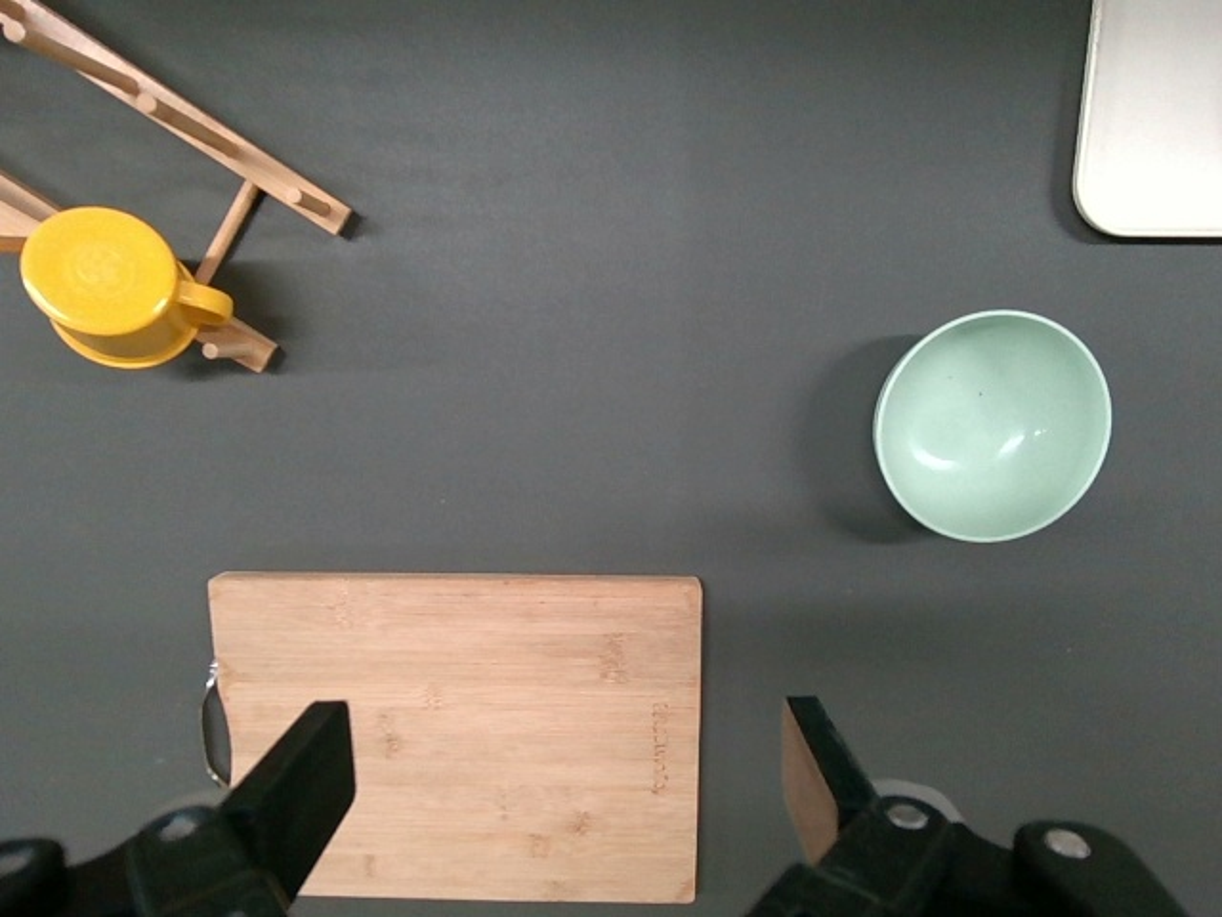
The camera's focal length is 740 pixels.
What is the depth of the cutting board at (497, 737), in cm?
51.3
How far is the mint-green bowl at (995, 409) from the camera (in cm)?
43.6
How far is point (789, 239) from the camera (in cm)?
46.0
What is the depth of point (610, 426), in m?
0.482
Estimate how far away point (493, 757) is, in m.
0.508
